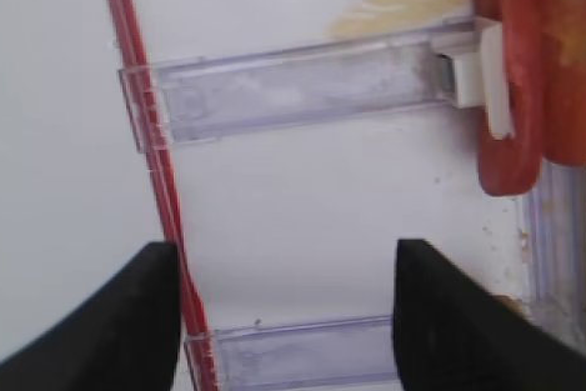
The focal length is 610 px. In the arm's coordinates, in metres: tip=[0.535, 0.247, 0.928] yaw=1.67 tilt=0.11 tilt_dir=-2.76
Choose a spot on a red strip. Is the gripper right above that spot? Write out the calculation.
Red strip: pixel (134, 54)
Spot straight below the gripper: (293, 113)
Gap right in the picture ≈ -0.070 m
Gap up in the picture ≈ 0.026 m
Picture right, in the arm's axes = (cos(yaw), sin(yaw)) = (cos(1.67), sin(1.67)) = (-0.099, 0.995)
Picture up, in the arm's axes = (-sin(yaw), cos(yaw)) = (-0.995, -0.099)
Move = gap right × picture right + gap up × picture up = -0.070 × (-0.099, 0.995) + 0.026 × (-0.995, -0.099) = (-0.019, -0.072) m
New position = tip + move = (0.535, 0.247) + (-0.019, -0.072) = (0.516, 0.175) m
Distance to move = √((-0.019)² + (-0.072)²) = 0.074 m
Lined up (within 0.02 m)? 0.074 ≥ 0.02, so no
